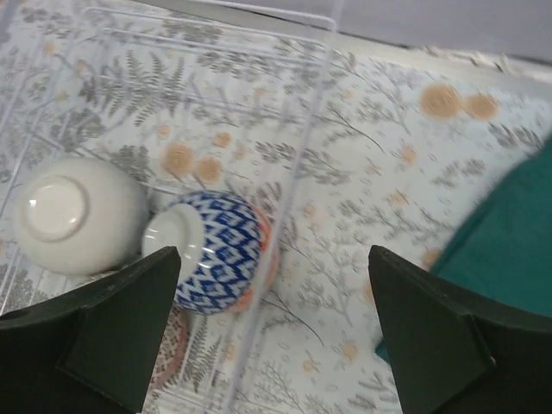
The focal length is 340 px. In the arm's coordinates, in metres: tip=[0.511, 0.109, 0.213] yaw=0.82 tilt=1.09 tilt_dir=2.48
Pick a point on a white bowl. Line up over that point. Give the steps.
White bowl: at (79, 216)
Spot straight below the gripper: (307, 271)
Gap right in the image ~ -0.180 m
Gap up in the image ~ 0.041 m
Image right, in the arm's axes = (cos(yaw), sin(yaw)) = (cos(0.82), sin(0.82)) = (0.682, 0.731)
Image up, in the arm's axes = (-sin(yaw), cos(yaw)) = (-0.731, 0.682)
Move = gap right * image right + gap up * image up = -0.180 * (0.682, 0.731) + 0.041 * (-0.731, 0.682) = (-0.153, -0.104) m
Target = tip + move = (0.511, 0.109) + (-0.153, -0.104) = (0.358, 0.005) m
Length of the move = sqrt((-0.153)**2 + (-0.104)**2) = 0.185 m
Lined up before moving (within 0.02 m)? 0.185 >= 0.02, so no
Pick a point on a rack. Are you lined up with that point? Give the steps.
Rack: at (141, 84)
Spot straight below the gripper: (307, 271)
Gap right in the image ~ -0.200 m
Gap up in the image ~ 0.224 m
Image right, in the arm's axes = (cos(yaw), sin(yaw)) = (cos(0.82), sin(0.82)) = (0.682, 0.731)
Image up, in the arm's axes = (-sin(yaw), cos(yaw)) = (-0.731, 0.682)
Move = gap right * image right + gap up * image up = -0.200 * (0.682, 0.731) + 0.224 * (-0.731, 0.682) = (-0.300, 0.007) m
Target = tip + move = (0.511, 0.109) + (-0.300, 0.007) = (0.211, 0.116) m
Length of the move = sqrt((-0.300)**2 + 0.007**2) = 0.300 m
Lined up (within 0.02 m)? 0.300 >= 0.02, so no
